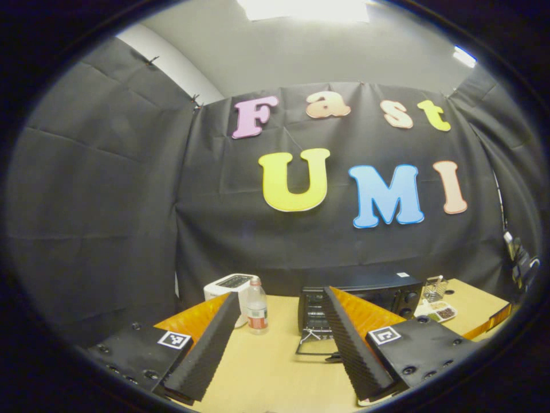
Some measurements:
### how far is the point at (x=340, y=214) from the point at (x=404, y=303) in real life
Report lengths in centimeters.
About 50.9 centimeters.

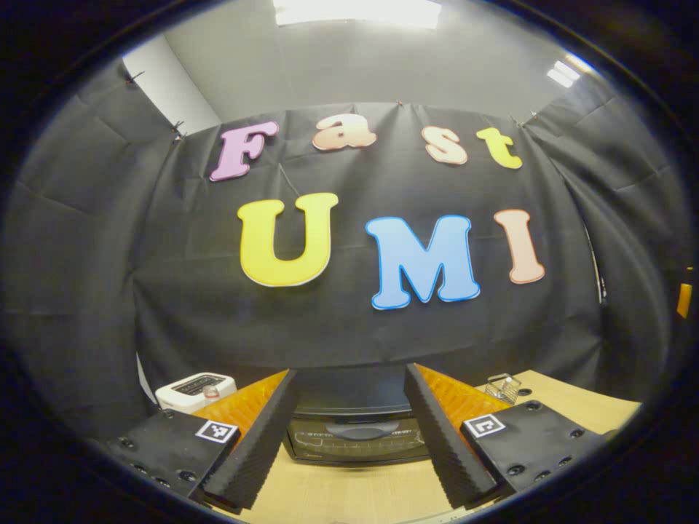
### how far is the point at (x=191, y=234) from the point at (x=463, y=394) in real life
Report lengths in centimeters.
About 93.6 centimeters.

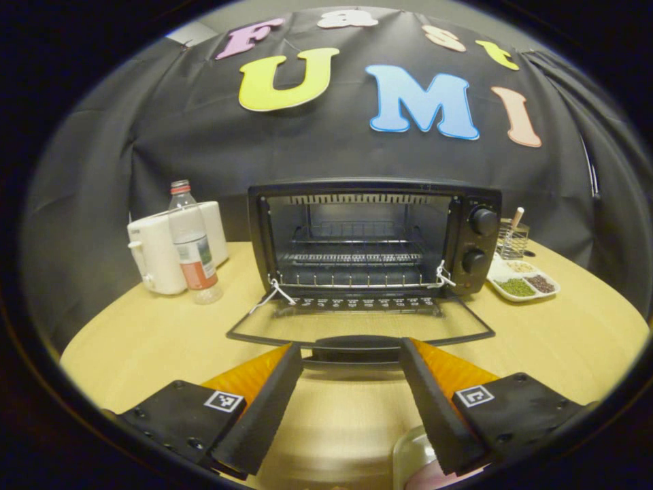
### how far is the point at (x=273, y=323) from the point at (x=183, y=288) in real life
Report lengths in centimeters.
About 24.4 centimeters.

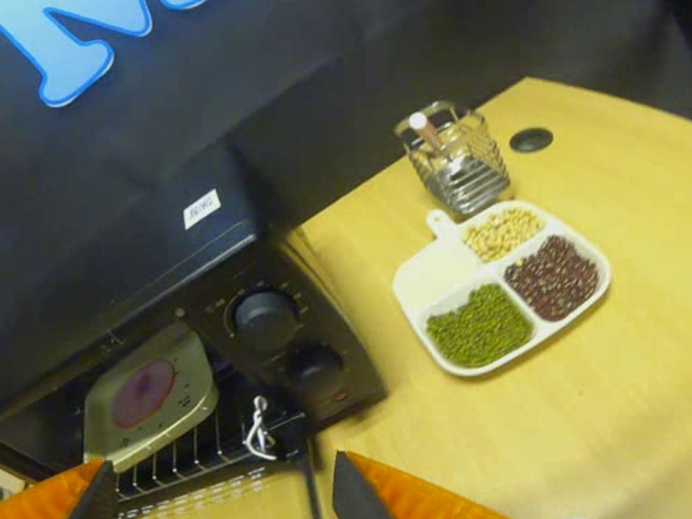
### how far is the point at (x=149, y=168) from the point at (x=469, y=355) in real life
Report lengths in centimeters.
About 42.7 centimeters.

